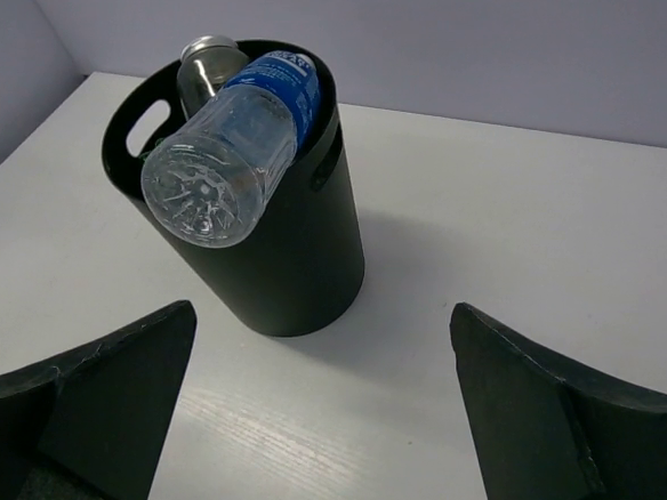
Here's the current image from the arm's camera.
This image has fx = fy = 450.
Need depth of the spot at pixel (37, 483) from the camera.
about 2.9in
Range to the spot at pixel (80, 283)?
about 24.1in
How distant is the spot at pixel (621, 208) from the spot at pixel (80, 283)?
about 27.6in
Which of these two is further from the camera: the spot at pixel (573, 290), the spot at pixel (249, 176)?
the spot at pixel (573, 290)
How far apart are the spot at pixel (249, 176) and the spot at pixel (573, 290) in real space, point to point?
about 15.4in
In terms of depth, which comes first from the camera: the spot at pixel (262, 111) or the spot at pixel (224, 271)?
the spot at pixel (262, 111)
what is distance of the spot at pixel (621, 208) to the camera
about 20.7in
